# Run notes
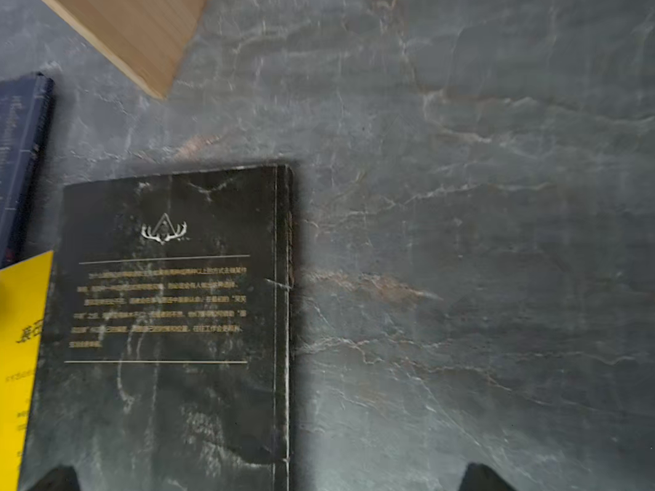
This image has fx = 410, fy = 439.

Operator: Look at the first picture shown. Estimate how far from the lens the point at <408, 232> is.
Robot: In camera coordinates, the point at <408, 232> has a depth of 22.4 centimetres.
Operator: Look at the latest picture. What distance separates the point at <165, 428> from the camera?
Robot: The camera is separated from the point at <165, 428> by 19.9 centimetres.
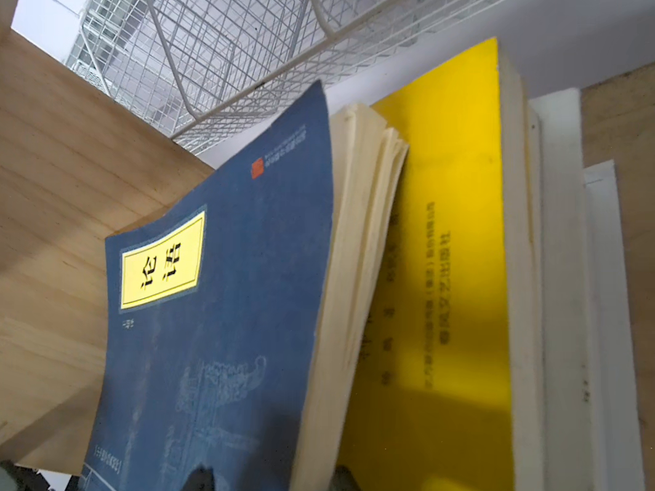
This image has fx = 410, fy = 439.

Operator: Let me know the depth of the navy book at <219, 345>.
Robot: The distance from the camera to the navy book at <219, 345> is 11.5 centimetres.
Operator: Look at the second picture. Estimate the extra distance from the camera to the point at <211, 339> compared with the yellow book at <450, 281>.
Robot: Relative to the camera, the point at <211, 339> is deeper than the yellow book at <450, 281> by 2.7 centimetres.
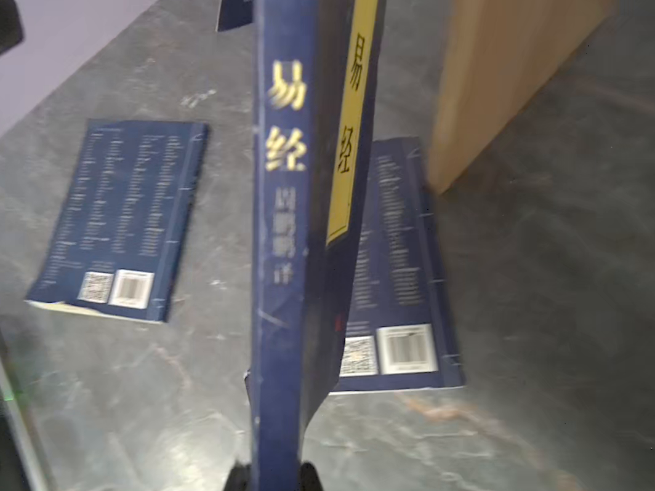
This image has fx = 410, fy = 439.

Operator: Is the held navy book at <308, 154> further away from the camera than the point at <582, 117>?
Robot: nope
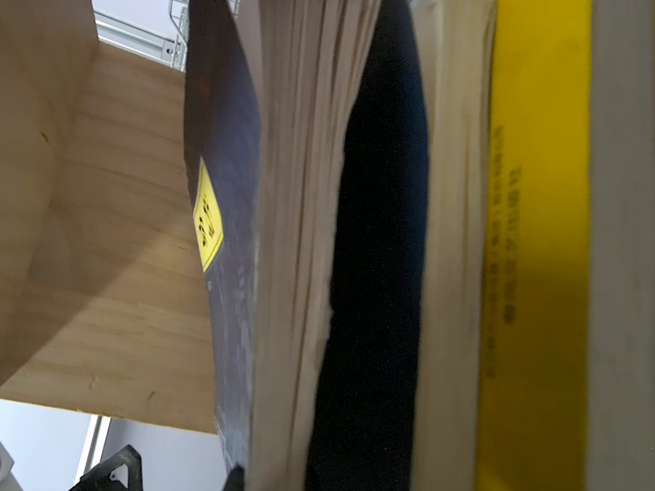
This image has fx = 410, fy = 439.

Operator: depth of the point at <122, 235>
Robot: The estimated depth of the point at <122, 235> from the camera is 22.8 centimetres.
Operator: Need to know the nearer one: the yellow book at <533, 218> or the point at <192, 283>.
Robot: Of the yellow book at <533, 218> and the point at <192, 283>, the shallower in depth is the yellow book at <533, 218>.
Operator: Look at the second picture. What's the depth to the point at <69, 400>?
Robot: The estimated depth of the point at <69, 400> from the camera is 20.1 centimetres.
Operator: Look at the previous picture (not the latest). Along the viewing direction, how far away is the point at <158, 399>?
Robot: As far as I can tell, the point at <158, 399> is 31.2 centimetres from the camera.
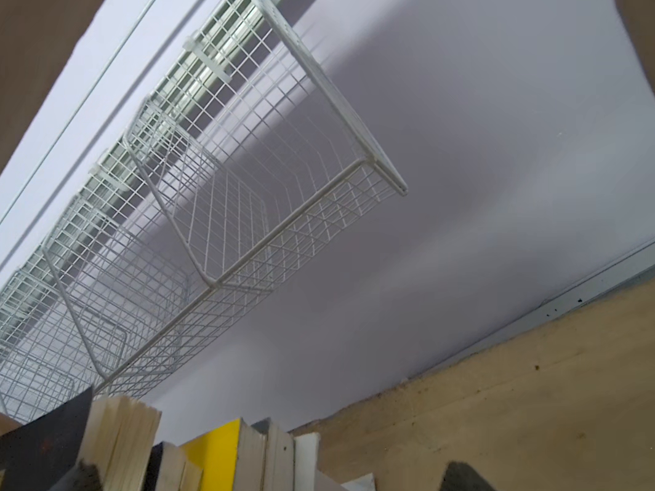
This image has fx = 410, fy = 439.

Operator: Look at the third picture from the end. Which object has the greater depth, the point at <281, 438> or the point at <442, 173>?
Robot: From the camera's viewpoint, the farther of the point at <281, 438> and the point at <442, 173> is the point at <442, 173>.
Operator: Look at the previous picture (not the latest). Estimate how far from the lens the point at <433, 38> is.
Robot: The camera is separated from the point at <433, 38> by 8.1 centimetres.
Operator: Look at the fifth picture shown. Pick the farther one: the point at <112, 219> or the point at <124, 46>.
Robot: Between the point at <112, 219> and the point at <124, 46>, the more distant from the lens is the point at <112, 219>.
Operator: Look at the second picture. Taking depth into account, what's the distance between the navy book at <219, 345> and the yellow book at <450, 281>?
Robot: The navy book at <219, 345> and the yellow book at <450, 281> are 6.4 centimetres apart.
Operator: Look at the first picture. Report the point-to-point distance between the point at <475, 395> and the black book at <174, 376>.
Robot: In the real scene, the point at <475, 395> and the black book at <174, 376> are separated by 14.6 centimetres, point to point.
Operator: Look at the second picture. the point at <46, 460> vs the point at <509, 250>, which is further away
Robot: Comparing how far the point at <46, 460> and the point at <509, 250> are from the camera, the farther is the point at <46, 460>.
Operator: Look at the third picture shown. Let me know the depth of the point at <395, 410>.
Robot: From the lens, the point at <395, 410> is about 29.2 centimetres away.
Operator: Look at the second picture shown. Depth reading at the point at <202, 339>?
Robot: Seen from the camera, the point at <202, 339> lies at a depth of 12.8 centimetres.
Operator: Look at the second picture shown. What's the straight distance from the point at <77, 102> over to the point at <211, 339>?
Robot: distance from the point at <77, 102> to the point at <211, 339> is roughly 17.7 centimetres
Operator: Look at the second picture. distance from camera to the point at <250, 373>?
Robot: Relative to the camera, the point at <250, 373> sits at a depth of 9.6 centimetres.
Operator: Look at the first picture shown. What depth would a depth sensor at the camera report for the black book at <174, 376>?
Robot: The distance between the lens and the black book at <174, 376> is 20.7 centimetres.
